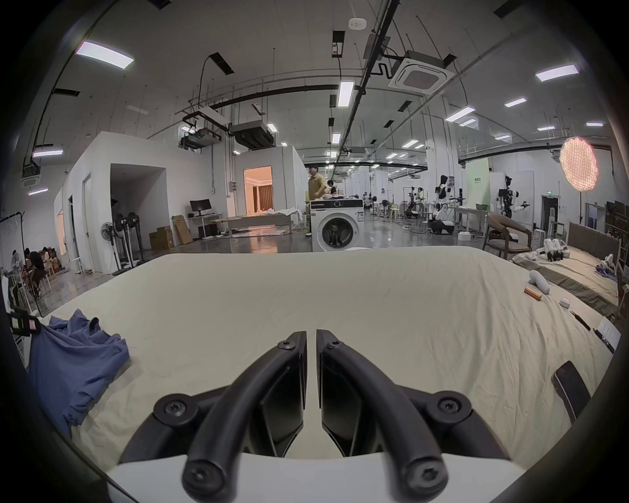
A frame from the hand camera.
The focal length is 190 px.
depth separation point (381, 238) to point (205, 190) - 1.74 metres.
closer: point (388, 296) or point (247, 203) - Point (388, 296).
camera range to point (315, 100) - 5.98 metres.
